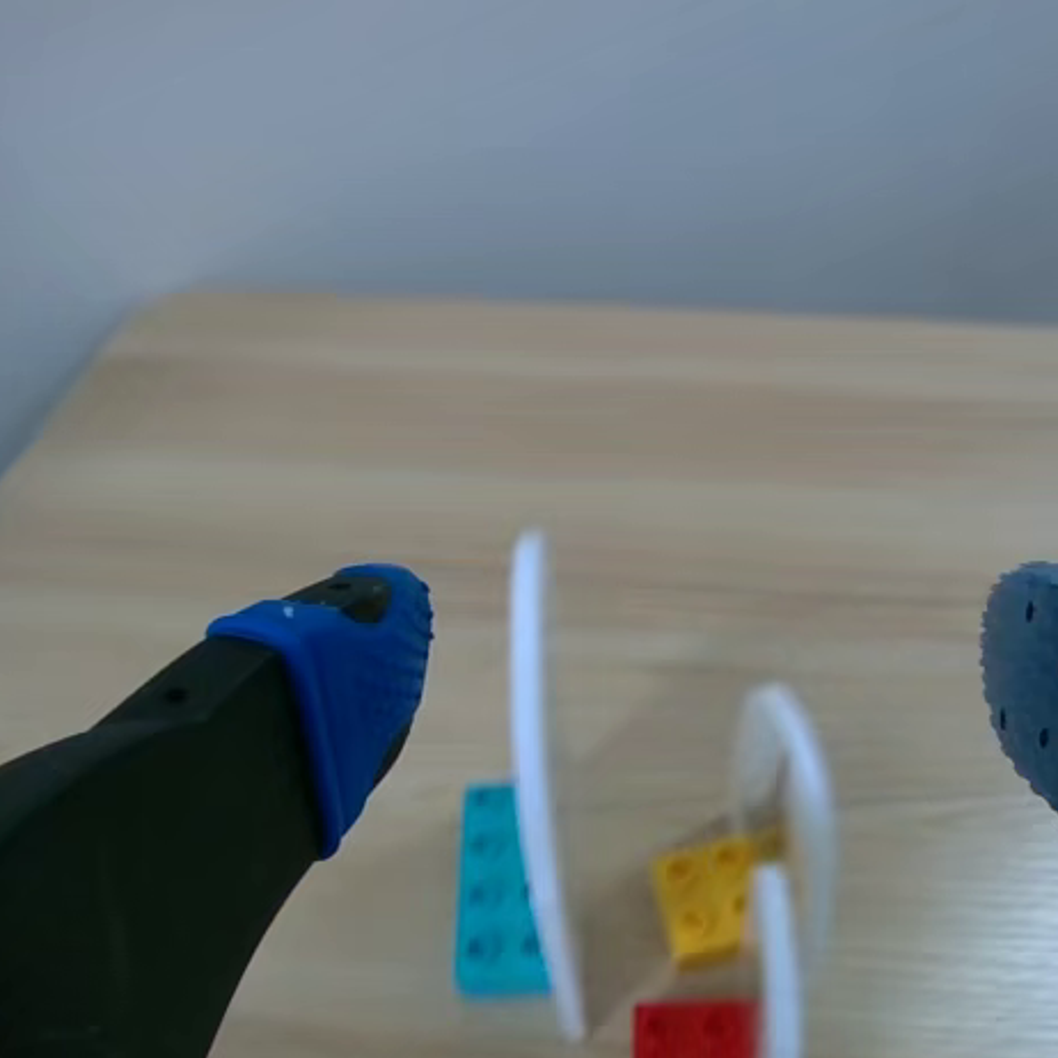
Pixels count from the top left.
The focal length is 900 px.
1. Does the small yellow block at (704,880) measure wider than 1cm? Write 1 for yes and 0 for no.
1
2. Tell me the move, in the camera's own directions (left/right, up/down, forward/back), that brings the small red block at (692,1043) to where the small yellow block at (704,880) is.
right by 1cm; up by 4cm; forward by 3cm
